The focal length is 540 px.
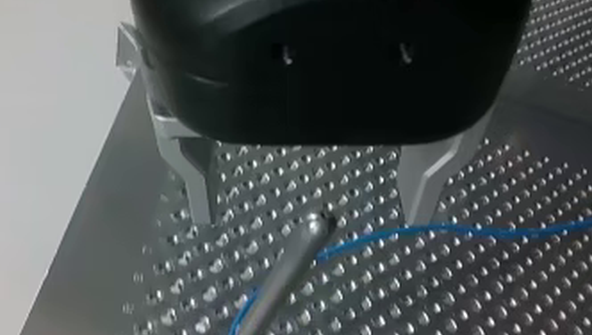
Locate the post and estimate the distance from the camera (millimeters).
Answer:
(287, 269), 204 millimeters

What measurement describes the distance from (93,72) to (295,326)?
0.794 ft

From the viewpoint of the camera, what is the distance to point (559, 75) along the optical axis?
0.603m

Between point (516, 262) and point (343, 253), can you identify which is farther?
point (516, 262)

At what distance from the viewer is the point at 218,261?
33.7cm

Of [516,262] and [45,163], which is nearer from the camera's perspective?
[45,163]

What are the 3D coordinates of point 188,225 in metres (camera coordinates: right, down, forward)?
(-0.069, 0.037, 0.345)

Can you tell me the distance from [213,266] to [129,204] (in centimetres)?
6.7

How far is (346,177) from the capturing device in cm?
41.5

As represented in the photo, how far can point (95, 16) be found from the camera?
448 millimetres

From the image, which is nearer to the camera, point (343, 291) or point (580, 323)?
point (343, 291)

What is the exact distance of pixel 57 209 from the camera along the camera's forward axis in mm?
326

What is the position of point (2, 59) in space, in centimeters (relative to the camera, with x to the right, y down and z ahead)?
(-21.2, -7.8, 38.6)

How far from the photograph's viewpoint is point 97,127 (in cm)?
37.5

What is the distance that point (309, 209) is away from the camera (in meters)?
0.384

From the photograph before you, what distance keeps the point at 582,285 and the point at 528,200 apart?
7.8 centimetres

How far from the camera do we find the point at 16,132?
35.1 centimetres

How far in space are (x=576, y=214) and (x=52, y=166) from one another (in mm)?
414
